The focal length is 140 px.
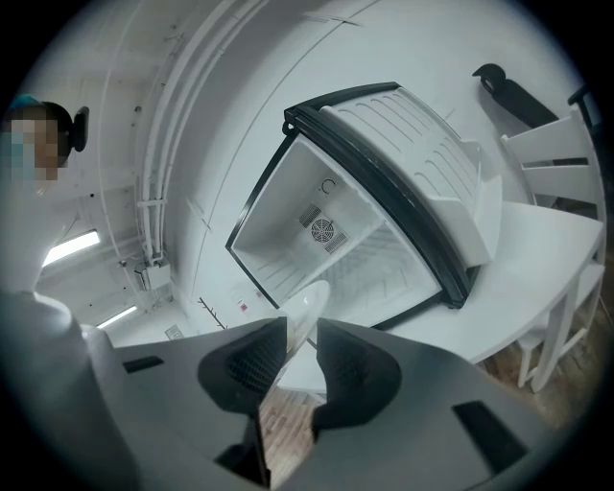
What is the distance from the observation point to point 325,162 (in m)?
0.266

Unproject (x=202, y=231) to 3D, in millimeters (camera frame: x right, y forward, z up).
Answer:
(-1292, 1648, 172)

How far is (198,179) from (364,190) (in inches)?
75.61

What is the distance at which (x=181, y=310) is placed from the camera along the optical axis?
328.2 cm

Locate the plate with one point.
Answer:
(308, 305)

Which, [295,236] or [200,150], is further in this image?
[200,150]

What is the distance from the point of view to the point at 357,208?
0.434 meters

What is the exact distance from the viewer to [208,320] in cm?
257.1

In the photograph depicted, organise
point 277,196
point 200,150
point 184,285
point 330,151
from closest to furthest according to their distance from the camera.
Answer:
point 330,151 < point 277,196 < point 200,150 < point 184,285

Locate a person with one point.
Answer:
(37, 133)

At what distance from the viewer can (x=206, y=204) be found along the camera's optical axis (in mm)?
1466

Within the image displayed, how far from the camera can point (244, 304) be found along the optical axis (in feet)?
4.137

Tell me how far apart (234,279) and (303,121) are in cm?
177.2

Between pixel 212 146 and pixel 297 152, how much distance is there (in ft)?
5.059

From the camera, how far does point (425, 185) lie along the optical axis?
0.192m

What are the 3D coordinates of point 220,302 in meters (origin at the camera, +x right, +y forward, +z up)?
(-1.310, 2.017, -0.903)

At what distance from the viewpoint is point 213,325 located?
2528 mm

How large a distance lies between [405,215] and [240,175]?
4.398ft

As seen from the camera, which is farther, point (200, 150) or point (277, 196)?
point (200, 150)
